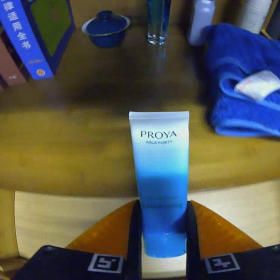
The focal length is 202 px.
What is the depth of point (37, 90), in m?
0.25
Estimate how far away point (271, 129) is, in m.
0.20
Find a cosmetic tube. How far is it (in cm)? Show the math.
Location: (160, 172)
Edges: (137, 185), (187, 184)
Size in pixels = √((187 − 137)² + (185 − 184)²) = 50 px
Actual size ≈ 3.1 cm
Distance = focal length × actual size ÷ size in pixels = 202 × 3.1 ÷ 50 = 12.5 cm
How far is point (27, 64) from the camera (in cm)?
22.8
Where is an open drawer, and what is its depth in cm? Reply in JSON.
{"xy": [75, 216], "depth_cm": 26.6}
